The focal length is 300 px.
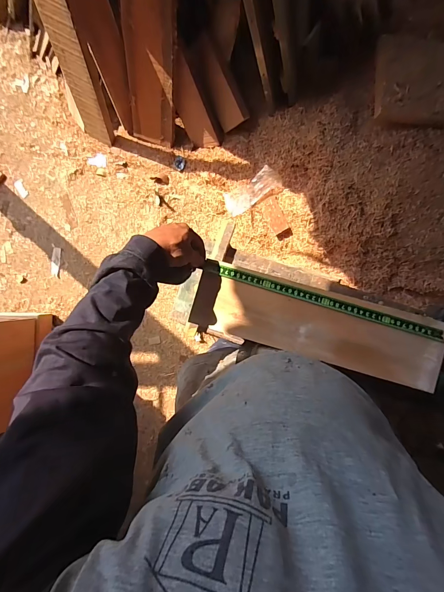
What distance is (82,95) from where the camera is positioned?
116.5 centimetres

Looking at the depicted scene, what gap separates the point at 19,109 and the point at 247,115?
1104 mm

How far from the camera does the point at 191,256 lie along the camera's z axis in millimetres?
467

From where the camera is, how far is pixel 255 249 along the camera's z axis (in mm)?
1239

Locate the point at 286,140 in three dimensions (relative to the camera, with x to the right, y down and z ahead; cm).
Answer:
(24.0, -58.1, 112.7)

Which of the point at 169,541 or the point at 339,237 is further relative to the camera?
the point at 339,237

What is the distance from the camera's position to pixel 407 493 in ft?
0.763

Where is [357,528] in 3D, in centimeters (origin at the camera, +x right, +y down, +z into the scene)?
(8.7, 14.9, 19.4)

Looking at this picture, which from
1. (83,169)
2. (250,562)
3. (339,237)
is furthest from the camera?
(83,169)

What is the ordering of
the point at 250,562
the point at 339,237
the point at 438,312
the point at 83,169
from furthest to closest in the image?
the point at 83,169 > the point at 339,237 > the point at 438,312 > the point at 250,562

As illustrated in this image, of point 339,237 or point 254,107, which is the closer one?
point 339,237

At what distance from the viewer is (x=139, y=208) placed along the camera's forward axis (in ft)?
4.528

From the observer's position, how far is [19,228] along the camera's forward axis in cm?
142.4

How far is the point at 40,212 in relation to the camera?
1.421 meters

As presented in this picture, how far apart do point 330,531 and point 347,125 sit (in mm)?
1160

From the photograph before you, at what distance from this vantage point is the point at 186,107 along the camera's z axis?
1.189m

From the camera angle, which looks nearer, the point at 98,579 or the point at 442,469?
the point at 98,579

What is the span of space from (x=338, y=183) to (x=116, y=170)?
96.2cm

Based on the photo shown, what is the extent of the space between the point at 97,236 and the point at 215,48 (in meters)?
0.883

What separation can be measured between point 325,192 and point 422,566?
104.4 centimetres

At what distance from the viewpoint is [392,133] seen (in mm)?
984

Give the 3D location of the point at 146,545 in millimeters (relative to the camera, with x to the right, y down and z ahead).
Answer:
(-44, 147, 178)

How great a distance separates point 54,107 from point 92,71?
1.674 feet
